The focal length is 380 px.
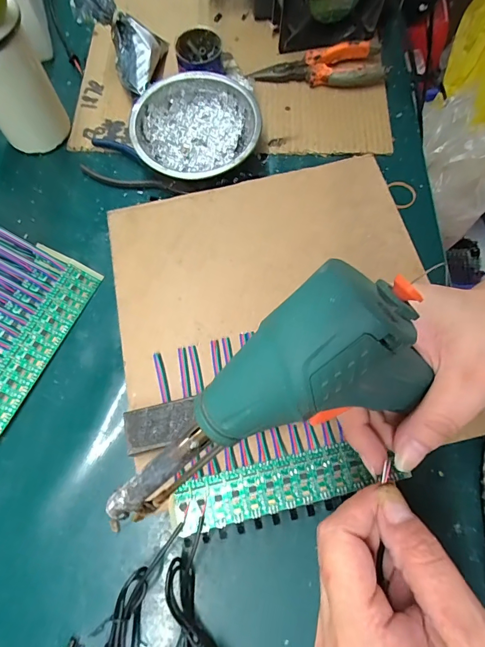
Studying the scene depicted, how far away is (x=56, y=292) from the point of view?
0.340m

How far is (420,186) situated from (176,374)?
317 millimetres

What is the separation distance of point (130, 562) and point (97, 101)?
0.462m

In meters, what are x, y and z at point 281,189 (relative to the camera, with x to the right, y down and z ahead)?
(0.036, -0.125, 0.349)

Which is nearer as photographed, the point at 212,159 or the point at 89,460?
the point at 89,460

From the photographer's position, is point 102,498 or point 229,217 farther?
point 229,217

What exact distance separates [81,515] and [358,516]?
21.8cm

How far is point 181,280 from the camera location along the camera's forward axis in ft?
1.037

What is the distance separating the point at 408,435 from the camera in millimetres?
183

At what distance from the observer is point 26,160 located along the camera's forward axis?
40.8 centimetres

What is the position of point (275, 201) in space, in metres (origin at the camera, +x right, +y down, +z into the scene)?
(0.030, -0.112, 0.343)

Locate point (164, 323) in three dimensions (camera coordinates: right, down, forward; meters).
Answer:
(-0.063, 0.000, 0.303)

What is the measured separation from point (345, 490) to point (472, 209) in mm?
517

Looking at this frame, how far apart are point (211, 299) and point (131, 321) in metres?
0.067

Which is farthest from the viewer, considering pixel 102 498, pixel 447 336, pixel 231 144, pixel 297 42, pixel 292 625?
pixel 297 42

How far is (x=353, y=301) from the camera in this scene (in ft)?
0.414

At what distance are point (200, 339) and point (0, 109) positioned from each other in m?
0.300

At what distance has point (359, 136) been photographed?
41.1 centimetres

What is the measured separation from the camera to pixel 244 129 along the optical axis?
39.4 centimetres

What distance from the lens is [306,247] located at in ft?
1.101

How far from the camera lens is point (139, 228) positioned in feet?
1.108

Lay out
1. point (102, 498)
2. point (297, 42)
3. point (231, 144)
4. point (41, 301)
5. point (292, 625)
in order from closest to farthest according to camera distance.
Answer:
point (292, 625) → point (102, 498) → point (41, 301) → point (231, 144) → point (297, 42)

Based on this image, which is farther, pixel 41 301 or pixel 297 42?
pixel 297 42
